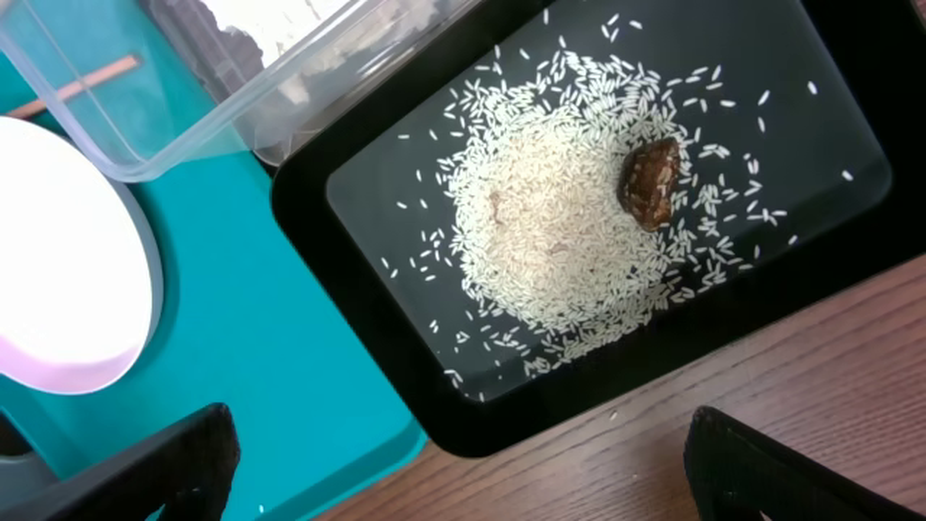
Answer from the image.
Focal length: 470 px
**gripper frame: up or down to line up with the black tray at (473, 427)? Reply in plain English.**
To aim directly at the black tray at (473, 427), the end effector must shift, in its own frame, down.

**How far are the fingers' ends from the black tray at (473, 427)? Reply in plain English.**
The Euclidean distance from the gripper fingertips to the black tray at (473, 427) is 7.5 in.

